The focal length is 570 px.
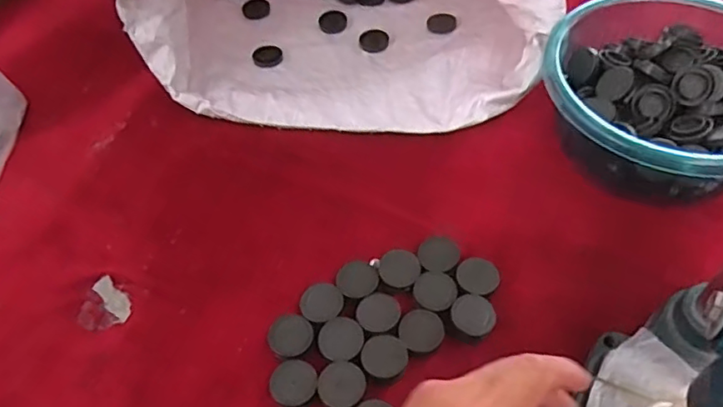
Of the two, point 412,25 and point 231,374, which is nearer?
point 231,374

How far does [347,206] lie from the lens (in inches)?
19.62

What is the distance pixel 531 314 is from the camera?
45.5 cm

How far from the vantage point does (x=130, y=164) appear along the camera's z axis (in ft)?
1.799

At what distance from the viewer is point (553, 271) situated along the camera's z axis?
47.4 centimetres

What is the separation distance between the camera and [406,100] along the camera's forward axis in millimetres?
570

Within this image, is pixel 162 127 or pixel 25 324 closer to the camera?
pixel 25 324

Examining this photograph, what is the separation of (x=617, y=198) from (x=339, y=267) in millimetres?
247

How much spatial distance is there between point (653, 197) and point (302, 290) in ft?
0.997

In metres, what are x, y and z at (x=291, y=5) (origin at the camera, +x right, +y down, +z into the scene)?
(-0.087, -0.244, 0.707)

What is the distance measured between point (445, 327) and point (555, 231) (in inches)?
5.58

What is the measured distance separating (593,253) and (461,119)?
0.572 ft

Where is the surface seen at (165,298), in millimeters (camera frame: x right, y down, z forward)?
(-160, 78, 469)

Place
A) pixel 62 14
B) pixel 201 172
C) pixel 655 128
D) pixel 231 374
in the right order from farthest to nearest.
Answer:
pixel 62 14, pixel 201 172, pixel 655 128, pixel 231 374

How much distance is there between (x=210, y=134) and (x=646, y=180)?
0.397 m

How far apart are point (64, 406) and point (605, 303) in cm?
41.8

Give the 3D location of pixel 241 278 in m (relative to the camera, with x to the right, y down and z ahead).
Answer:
(-0.098, 0.061, 0.468)

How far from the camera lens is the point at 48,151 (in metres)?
0.558

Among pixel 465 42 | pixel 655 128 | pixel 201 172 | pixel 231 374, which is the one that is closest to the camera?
pixel 231 374

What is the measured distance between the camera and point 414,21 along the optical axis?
26.31 inches

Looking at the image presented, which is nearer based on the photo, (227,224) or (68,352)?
(68,352)

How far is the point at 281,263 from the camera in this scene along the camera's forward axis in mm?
469

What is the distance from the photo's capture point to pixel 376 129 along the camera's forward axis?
0.553 metres
